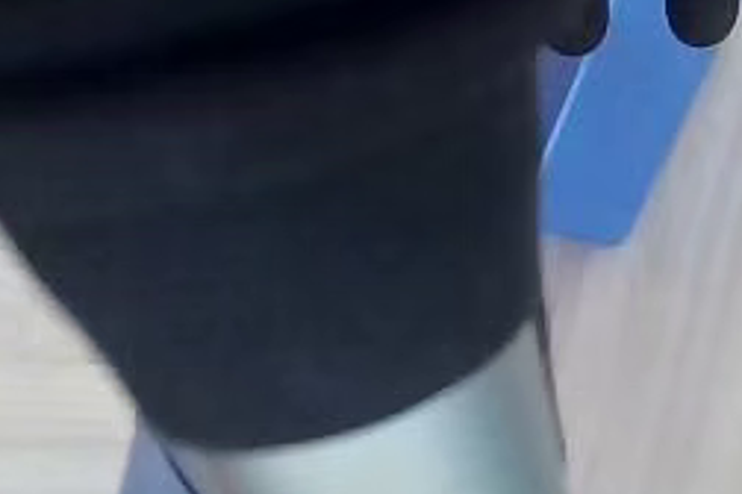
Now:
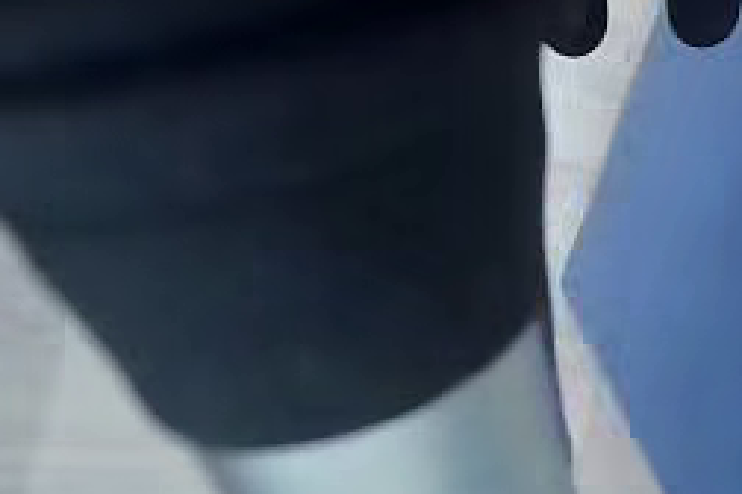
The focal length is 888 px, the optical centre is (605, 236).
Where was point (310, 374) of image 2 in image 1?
on the gripper
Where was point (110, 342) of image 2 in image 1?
on the gripper
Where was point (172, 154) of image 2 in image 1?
on the gripper
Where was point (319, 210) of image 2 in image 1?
on the gripper
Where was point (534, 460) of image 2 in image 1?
on the gripper
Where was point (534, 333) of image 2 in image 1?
on the gripper
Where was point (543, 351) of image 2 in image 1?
on the gripper
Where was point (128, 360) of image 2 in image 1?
on the gripper
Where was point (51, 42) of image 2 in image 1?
on the gripper
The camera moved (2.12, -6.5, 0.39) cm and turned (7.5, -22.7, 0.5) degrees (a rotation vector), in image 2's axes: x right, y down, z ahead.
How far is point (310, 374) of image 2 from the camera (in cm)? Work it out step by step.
Same point in image 1: it moves with the camera, so can't triangulate
Depth by eye ≈ 5.2 cm
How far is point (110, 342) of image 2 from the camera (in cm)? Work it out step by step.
Same point in image 1: it moves with the camera, so can't triangulate
Depth by eye ≈ 5.3 cm
